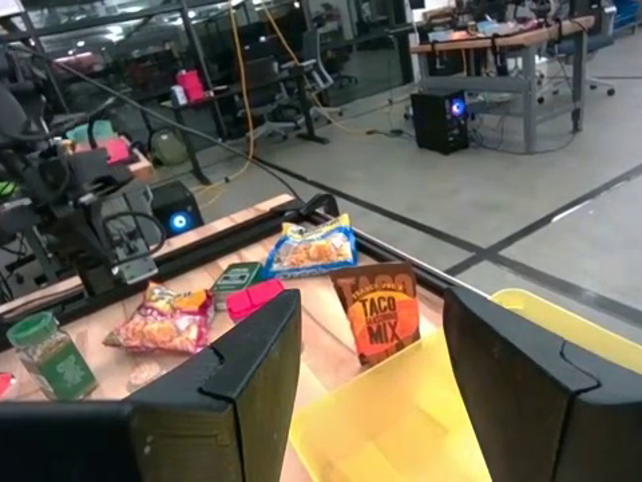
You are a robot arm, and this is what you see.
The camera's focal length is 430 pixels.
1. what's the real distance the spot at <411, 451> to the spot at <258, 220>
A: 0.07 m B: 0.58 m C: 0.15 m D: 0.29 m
B
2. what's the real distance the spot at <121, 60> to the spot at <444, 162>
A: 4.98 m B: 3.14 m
B
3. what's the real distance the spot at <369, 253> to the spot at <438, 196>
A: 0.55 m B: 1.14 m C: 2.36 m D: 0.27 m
C
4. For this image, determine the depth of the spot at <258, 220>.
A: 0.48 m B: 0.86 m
B
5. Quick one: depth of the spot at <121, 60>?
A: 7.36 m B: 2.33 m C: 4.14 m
C
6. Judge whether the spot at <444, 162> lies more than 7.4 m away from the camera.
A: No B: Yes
A
